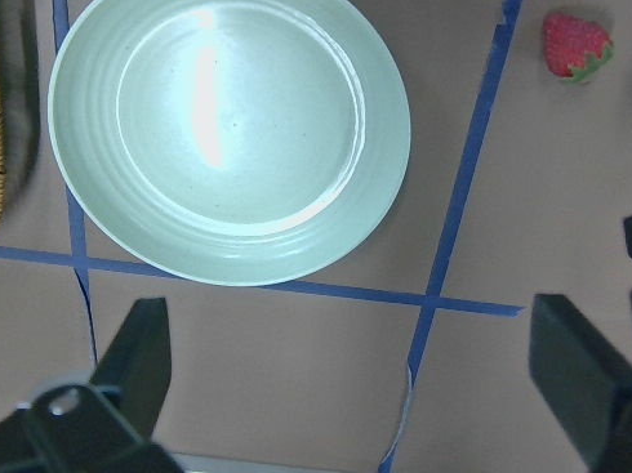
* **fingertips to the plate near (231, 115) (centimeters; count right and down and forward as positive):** -5.8, -2.7, +18.9
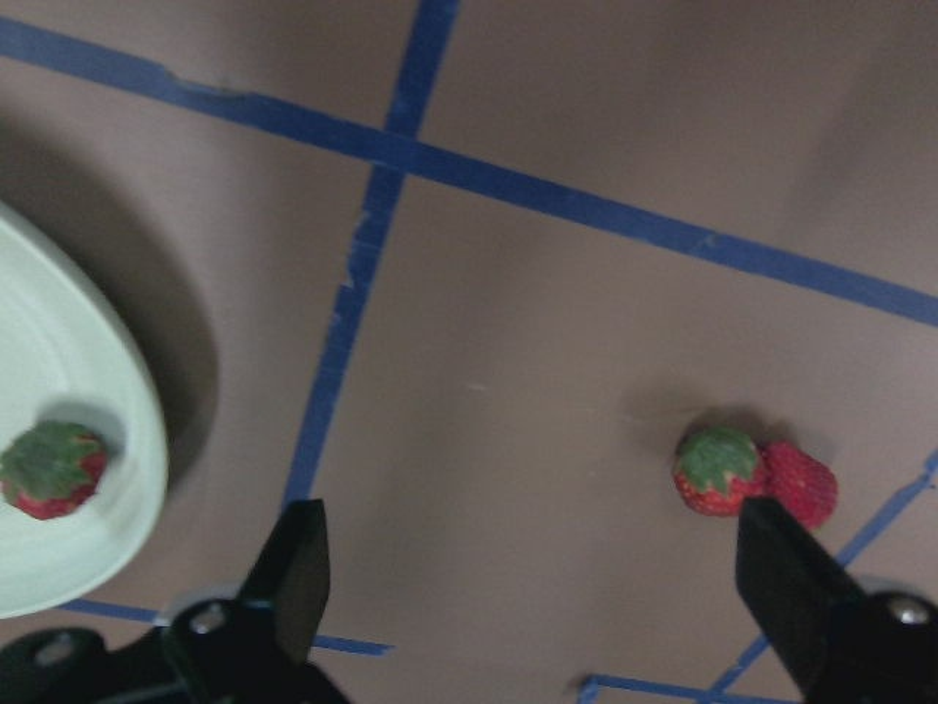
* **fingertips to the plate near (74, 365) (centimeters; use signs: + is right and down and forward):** -14.2, -2.1, +6.0
